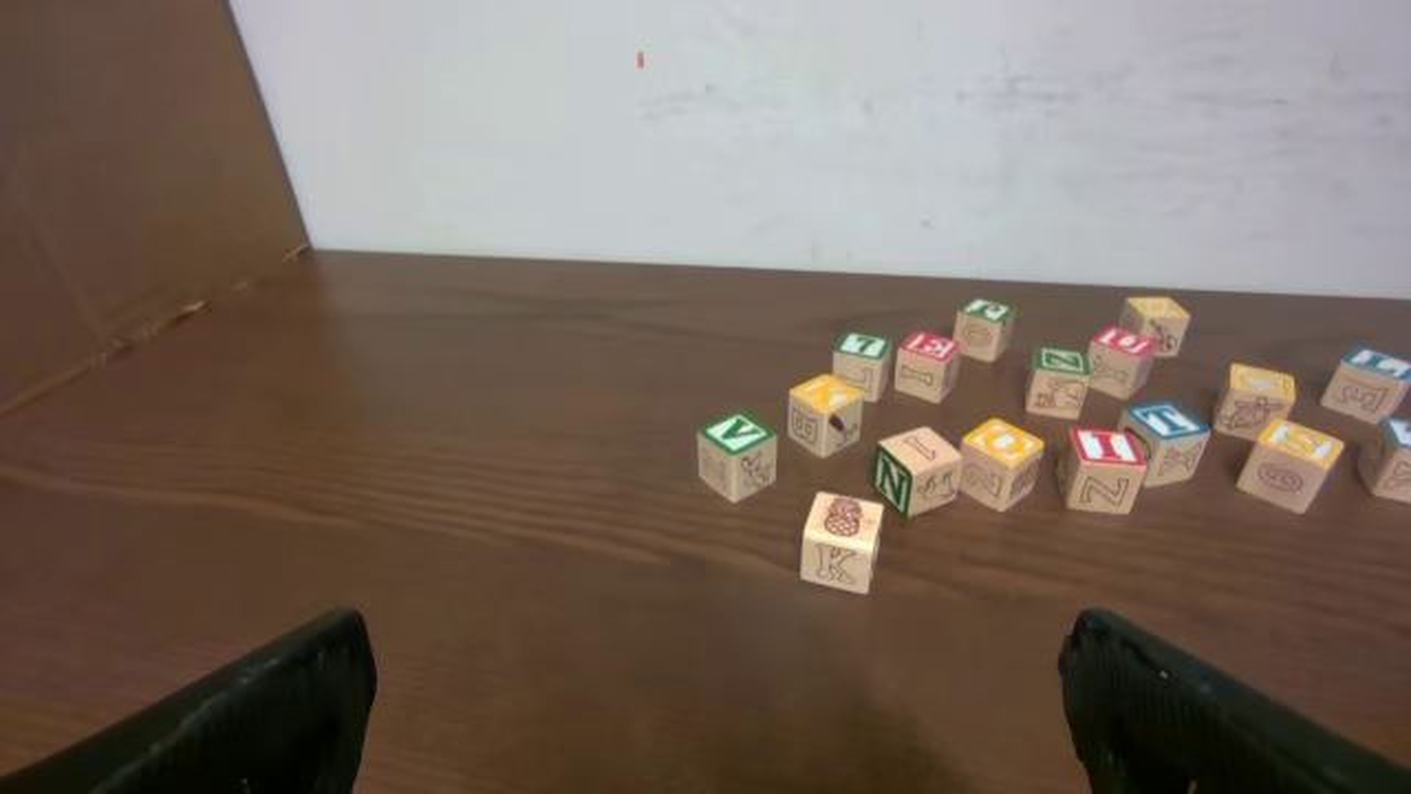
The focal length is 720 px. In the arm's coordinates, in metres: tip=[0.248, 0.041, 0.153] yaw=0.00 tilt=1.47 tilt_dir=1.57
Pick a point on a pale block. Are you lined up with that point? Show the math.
Pale block: pixel (918, 462)
Spot straight below the gripper: below the image
Error right in the image: about 0.098 m
Error up in the image: about 0.210 m
Image right, in the arm's axes = (cos(yaw), sin(yaw)) = (cos(0.00), sin(0.00)) = (1.000, 0.000)
Image up, in the arm's axes = (-sin(yaw), cos(yaw)) = (0.000, 1.000)
Move = error right * image right + error up * image up = 0.098 * (1.000, 0.000) + 0.210 * (0.000, 1.000) = (0.098, 0.210) m
New position = tip + move = (0.248, 0.041) + (0.098, 0.210) = (0.346, 0.251) m
Length of the move = sqrt(0.098^2 + 0.210^2) = 0.232 m
Lined up (within 0.02 m)? 0.232 >= 0.02, so no
